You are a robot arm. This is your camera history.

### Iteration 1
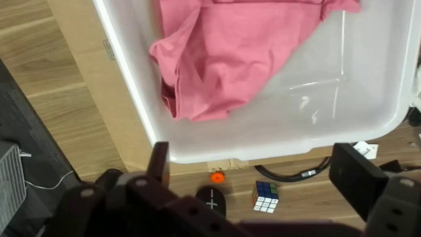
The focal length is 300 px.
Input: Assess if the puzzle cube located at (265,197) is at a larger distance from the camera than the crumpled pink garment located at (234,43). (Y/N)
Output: Y

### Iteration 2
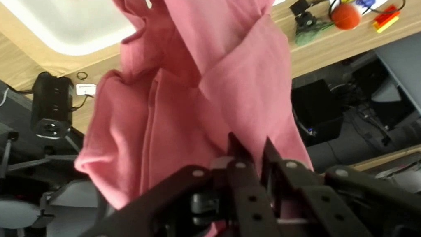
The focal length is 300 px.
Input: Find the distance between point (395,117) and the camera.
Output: about 194.3 cm
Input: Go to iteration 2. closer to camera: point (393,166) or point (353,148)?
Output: point (393,166)
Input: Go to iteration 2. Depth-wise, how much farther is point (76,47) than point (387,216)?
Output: about 25.8 cm
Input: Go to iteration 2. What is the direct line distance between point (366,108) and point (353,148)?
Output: about 41.6 cm
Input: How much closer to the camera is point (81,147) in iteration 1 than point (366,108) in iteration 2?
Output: 175.9 cm
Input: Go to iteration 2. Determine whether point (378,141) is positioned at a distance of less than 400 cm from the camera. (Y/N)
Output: Y
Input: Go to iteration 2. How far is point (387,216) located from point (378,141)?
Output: about 292.1 cm
